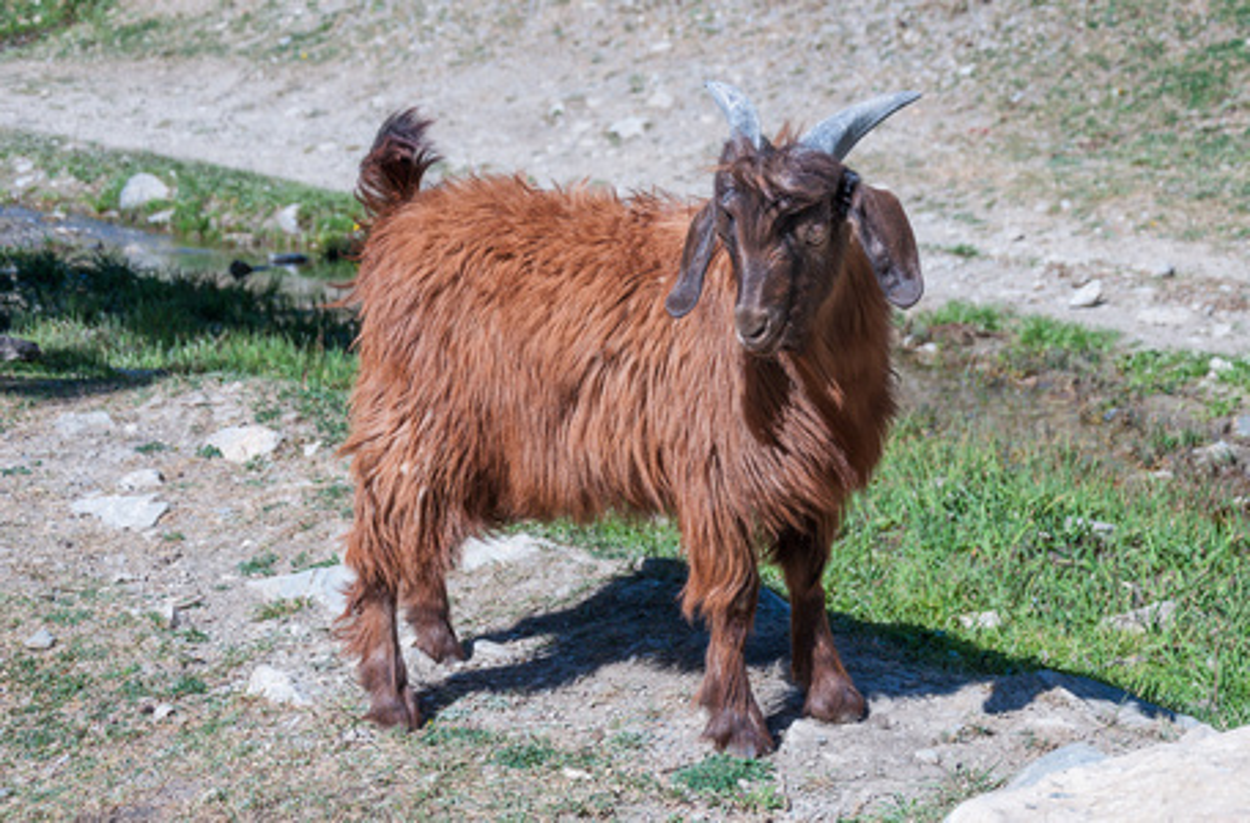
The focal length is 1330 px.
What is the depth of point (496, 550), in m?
6.39
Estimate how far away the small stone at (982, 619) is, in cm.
602.3
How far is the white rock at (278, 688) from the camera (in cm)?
498.8
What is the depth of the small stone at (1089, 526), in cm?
680.7
